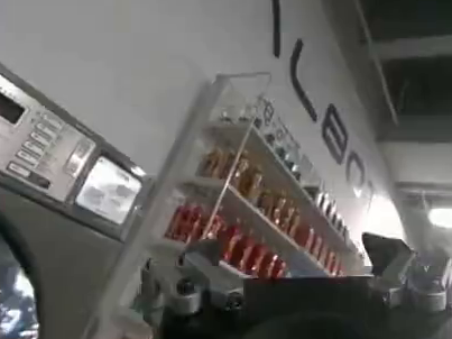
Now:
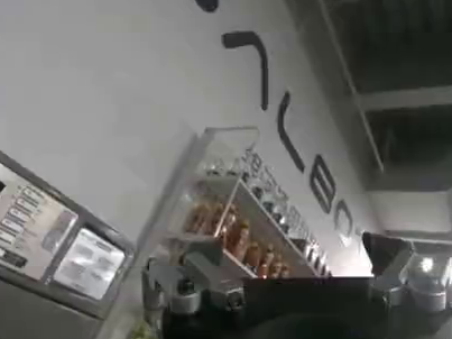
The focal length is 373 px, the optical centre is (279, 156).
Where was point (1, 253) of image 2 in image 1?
[26, 173]
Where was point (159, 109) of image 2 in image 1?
[171, 54]
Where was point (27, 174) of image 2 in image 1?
[45, 101]
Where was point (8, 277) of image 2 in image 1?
[34, 197]
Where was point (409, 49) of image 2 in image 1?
out of view
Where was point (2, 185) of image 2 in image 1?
[22, 109]
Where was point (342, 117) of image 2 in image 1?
[357, 66]
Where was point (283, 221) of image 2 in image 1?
[295, 169]
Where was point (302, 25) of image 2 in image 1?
out of view
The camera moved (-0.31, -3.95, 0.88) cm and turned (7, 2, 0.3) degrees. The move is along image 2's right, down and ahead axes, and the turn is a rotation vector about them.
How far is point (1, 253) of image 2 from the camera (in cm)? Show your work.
In image 1: (26, 173)
Lens distortion: small
Corrected for the turn = (26, 173) rotated by (-7, -2, -0.3) degrees = (3, 222)
Disparity in y = 222 − 253 = -31 px
Pixels from centre = 222 − 156 = 66 px
Depth = (focal length × move down − pixels from centre × move ahead) ÷ disparity = (373 × (-3.95) − 66 × 0.88) ÷ (-31) = (-1473.35 − 58.08) ÷ (-31) = -1531.43 ÷ (-31) = 49.4 cm
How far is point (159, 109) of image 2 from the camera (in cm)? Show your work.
In image 1: (171, 54)
Lens distortion: small
Corrected for the turn = (171, 54) rotated by (-7, -2, -0.3) degrees = (159, 101)
Disparity in y = 101 − 109 = -8 px, too small to triangulate
Estimated depth ≈ 185.0 cm
